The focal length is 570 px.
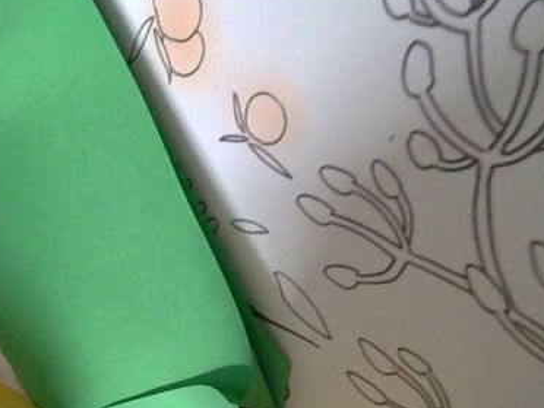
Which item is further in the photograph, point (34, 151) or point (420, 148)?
point (34, 151)

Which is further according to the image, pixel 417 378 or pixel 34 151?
pixel 34 151

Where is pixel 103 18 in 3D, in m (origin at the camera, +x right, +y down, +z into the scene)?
(-0.026, -0.029, 0.088)

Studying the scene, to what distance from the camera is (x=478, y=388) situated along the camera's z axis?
0.216 feet

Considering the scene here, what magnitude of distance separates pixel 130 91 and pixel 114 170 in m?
0.014

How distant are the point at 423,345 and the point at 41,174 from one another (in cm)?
7.6

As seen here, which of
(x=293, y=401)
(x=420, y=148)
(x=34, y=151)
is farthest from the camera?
(x=34, y=151)

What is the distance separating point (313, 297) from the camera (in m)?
0.077

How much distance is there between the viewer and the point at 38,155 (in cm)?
10.6

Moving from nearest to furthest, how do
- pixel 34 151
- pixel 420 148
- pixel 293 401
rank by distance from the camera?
pixel 420 148, pixel 293 401, pixel 34 151

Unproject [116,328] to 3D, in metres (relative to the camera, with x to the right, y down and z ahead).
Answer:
(-0.030, 0.024, 0.108)

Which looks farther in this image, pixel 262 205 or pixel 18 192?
pixel 18 192

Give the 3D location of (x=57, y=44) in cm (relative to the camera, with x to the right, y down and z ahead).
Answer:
(-3.6, -2.6, 9.4)

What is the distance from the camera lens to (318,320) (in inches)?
3.08

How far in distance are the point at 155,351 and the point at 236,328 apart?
0.024 metres

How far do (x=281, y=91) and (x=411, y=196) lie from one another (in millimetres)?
21

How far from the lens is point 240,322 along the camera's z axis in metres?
0.086

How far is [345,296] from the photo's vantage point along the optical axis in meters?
0.074

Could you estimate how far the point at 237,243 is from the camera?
3.30 inches

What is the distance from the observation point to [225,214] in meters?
0.084

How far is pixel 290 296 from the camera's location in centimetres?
8.0

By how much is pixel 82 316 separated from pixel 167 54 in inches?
2.36
